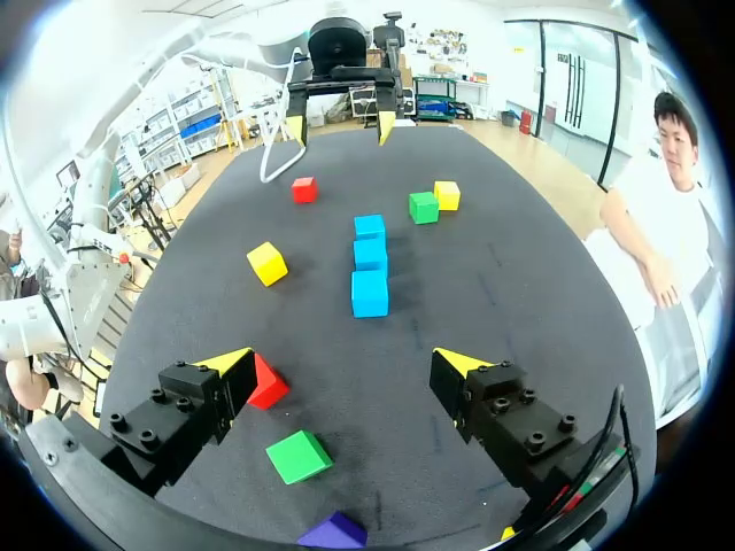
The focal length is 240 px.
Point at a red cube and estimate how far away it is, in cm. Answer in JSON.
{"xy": [304, 186], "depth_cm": 34.6}
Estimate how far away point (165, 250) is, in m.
0.334
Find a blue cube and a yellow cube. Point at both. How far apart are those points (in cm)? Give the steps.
Blue cube: at (369, 284), depth ≈ 20.4 cm
Yellow cube: at (267, 261), depth ≈ 23.9 cm
Offset across the image ≈ 10.3 cm
Depth offset = 23.9 - 20.4 = 3.5 cm
Distance = √(offset across the image² + depth offset²) = √(10.3² + 3.5²) = 10.9 cm
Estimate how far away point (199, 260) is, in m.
0.302
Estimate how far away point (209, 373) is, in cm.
6.8
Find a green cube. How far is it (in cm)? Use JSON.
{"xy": [422, 203], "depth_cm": 27.9}
